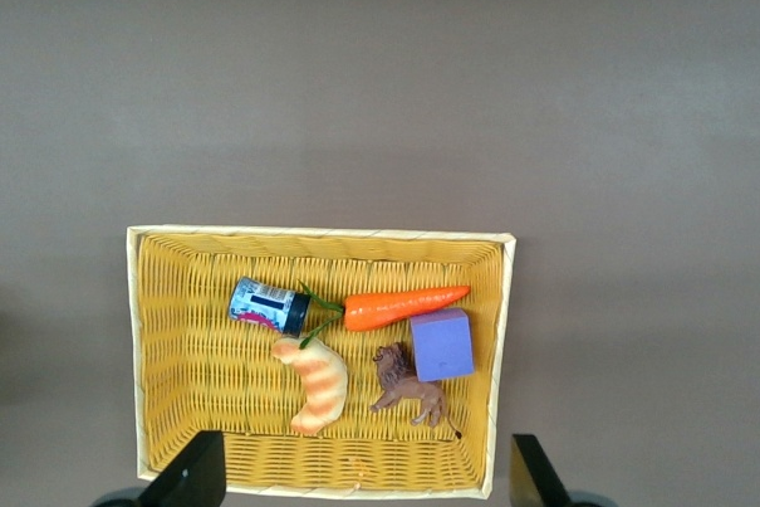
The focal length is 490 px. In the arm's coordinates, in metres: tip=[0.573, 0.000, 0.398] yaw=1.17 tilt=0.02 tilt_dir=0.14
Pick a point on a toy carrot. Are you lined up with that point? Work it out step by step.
Toy carrot: pixel (402, 307)
Where the gripper would land: (389, 275)
Error right in the picture ≈ 0.015 m
Error up in the picture ≈ -0.032 m
Picture right, in the arm's axes = (cos(yaw), sin(yaw)) = (cos(1.17), sin(1.17)) = (0.390, 0.921)
Picture up, in the arm's axes = (-sin(yaw), cos(yaw)) = (-0.921, 0.390)
Move = error right × picture right + error up × picture up = 0.015 × (0.390, 0.921) + (-0.032) × (-0.921, 0.390) = (0.035, 0.001) m
New position = tip + move = (0.573, 0.000) + (0.035, 0.001) = (0.608, 0.001) m
Distance to move = √(0.035² + 0.001²) = 0.035 m
Lined up (within 0.02 m)? 0.035 ≥ 0.02, so no
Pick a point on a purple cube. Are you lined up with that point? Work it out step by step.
Purple cube: pixel (441, 345)
Where the gripper would land: (389, 275)
Error right in the picture ≈ 0.054 m
Error up in the picture ≈ -0.066 m
Picture right, in the arm's axes = (cos(yaw), sin(yaw)) = (cos(1.17), sin(1.17)) = (0.390, 0.921)
Picture up, in the arm's axes = (-sin(yaw), cos(yaw)) = (-0.921, 0.390)
Move = error right × picture right + error up × picture up = 0.054 × (0.390, 0.921) + (-0.066) × (-0.921, 0.390) = (0.082, 0.024) m
New position = tip + move = (0.573, 0.000) + (0.082, 0.024) = (0.655, 0.024) m
Distance to move = √(0.082² + 0.024²) = 0.085 m
Lined up (within 0.02 m)? 0.085 ≥ 0.02, so no
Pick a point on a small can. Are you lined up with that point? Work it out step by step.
Small can: pixel (266, 305)
Where the gripper would land: (389, 275)
Error right in the picture ≈ -0.128 m
Error up in the picture ≈ -0.024 m
Picture right, in the arm's axes = (cos(yaw), sin(yaw)) = (cos(1.17), sin(1.17)) = (0.390, 0.921)
Picture up, in the arm's axes = (-sin(yaw), cos(yaw)) = (-0.921, 0.390)
Move = error right × picture right + error up × picture up = -0.128 × (0.390, 0.921) + (-0.024) × (-0.921, 0.390) = (-0.028, -0.127) m
New position = tip + move = (0.573, 0.000) + (-0.028, -0.127) = (0.545, -0.127) m
Distance to move = √((-0.028)² + (-0.127)²) = 0.130 m
Lined up (within 0.02 m)? 0.130 ≥ 0.02, so no
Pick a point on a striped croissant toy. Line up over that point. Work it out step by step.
Striped croissant toy: pixel (319, 386)
Where the gripper would land: (389, 275)
Error right in the picture ≈ -0.078 m
Error up in the picture ≈ -0.118 m
Picture right, in the arm's axes = (cos(yaw), sin(yaw)) = (cos(1.17), sin(1.17)) = (0.390, 0.921)
Picture up, in the arm's axes = (-sin(yaw), cos(yaw)) = (-0.921, 0.390)
Move = error right × picture right + error up × picture up = -0.078 × (0.390, 0.921) + (-0.118) × (-0.921, 0.390) = (0.078, -0.118) m
New position = tip + move = (0.573, 0.000) + (0.078, -0.118) = (0.651, -0.118) m
Distance to move = √(0.078² + (-0.118)²) = 0.141 m
Already lined up (within 0.02 m)? 0.141 ≥ 0.02, so no
